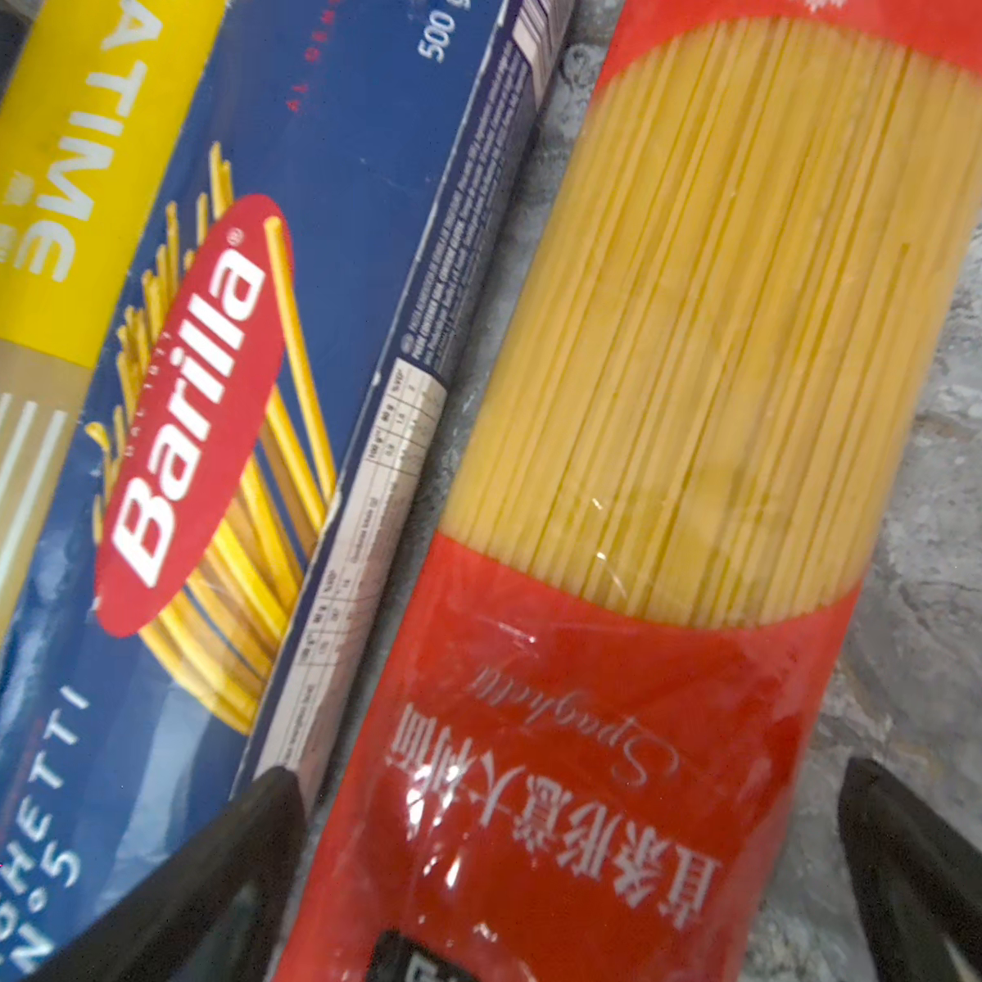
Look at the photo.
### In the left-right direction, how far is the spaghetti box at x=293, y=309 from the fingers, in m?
Left by 0.050 m

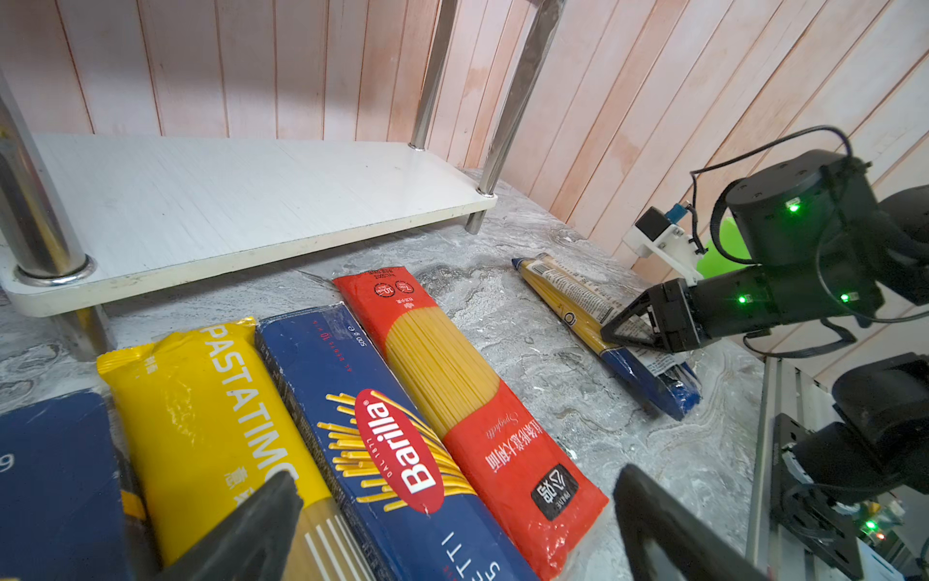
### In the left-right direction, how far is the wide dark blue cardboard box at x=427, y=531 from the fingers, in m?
Left by 0.014 m

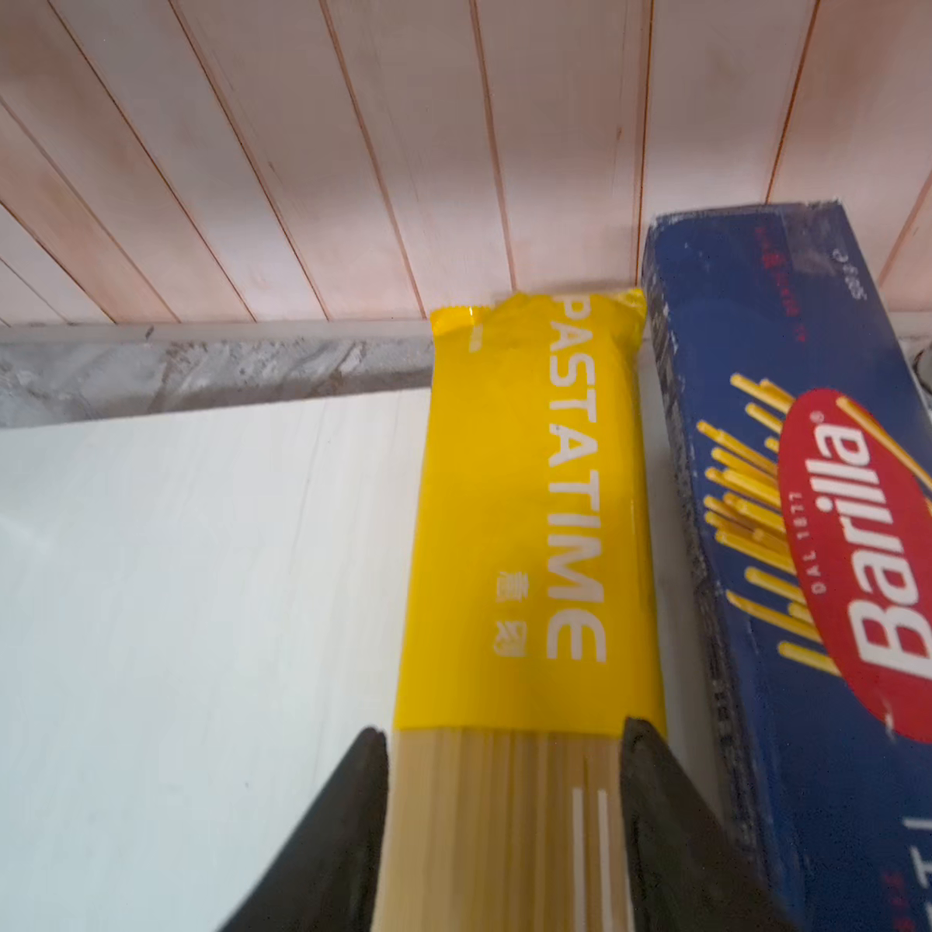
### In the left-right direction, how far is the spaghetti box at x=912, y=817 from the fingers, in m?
Right by 0.083 m

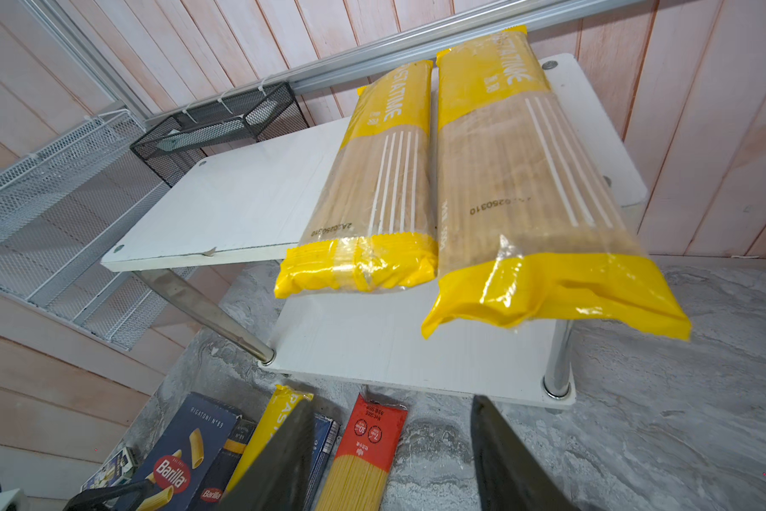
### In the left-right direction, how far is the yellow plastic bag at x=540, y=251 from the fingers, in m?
Right by 0.059 m

